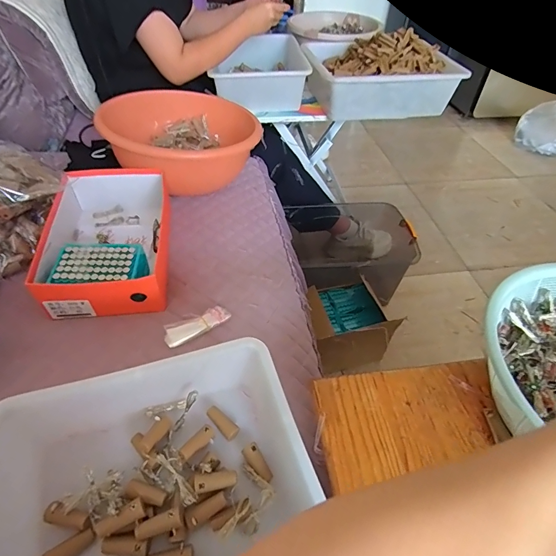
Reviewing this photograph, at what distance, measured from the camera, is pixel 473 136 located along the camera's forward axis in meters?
2.11

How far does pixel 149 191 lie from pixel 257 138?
10.46 inches

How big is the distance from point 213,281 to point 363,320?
518mm

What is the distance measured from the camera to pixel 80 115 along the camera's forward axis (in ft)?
3.75

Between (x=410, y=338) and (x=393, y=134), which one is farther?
(x=393, y=134)

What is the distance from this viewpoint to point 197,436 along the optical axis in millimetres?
492

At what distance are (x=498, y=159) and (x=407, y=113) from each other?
3.823ft

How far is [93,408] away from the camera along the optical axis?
47.4 centimetres

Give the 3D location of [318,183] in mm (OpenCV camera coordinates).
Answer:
(140, -325, 1281)

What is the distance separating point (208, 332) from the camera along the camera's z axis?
62.0cm

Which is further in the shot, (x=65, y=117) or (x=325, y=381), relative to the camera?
(x=65, y=117)

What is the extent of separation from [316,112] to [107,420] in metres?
0.95

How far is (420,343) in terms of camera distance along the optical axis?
45.23 inches

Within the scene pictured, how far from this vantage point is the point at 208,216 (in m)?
0.83

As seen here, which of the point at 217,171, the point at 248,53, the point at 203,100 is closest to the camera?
the point at 217,171

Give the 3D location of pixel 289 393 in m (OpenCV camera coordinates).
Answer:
(0.018, 0.180, 0.578)

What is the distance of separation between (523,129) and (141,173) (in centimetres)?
210.1

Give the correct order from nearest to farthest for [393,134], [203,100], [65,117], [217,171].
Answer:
[217,171] < [203,100] < [65,117] < [393,134]

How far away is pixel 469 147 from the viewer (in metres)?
2.01

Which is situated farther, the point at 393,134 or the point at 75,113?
the point at 393,134

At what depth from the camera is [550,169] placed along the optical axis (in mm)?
1855

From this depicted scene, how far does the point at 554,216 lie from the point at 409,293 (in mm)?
827

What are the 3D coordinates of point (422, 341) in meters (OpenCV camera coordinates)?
(0.448, 0.197, 1.157)
